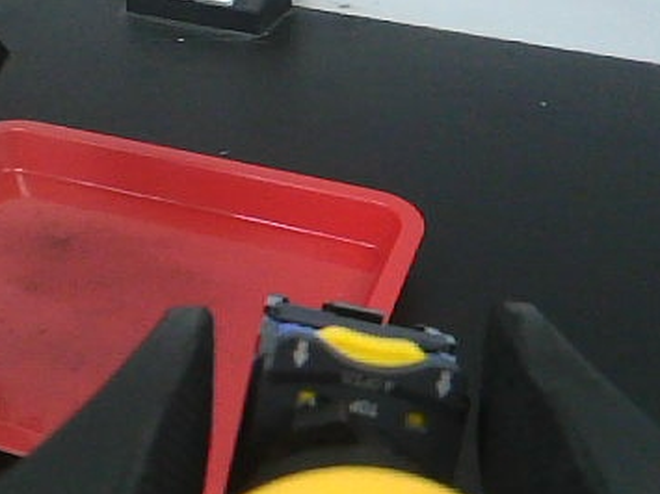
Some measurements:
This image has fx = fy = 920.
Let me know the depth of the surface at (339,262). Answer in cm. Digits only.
59.4
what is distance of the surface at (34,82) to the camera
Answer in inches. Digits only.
30.9
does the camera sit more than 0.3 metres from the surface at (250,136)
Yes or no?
yes
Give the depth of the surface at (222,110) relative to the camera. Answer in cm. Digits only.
75.8
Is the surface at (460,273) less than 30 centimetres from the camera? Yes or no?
no
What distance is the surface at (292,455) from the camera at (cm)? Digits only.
10.5
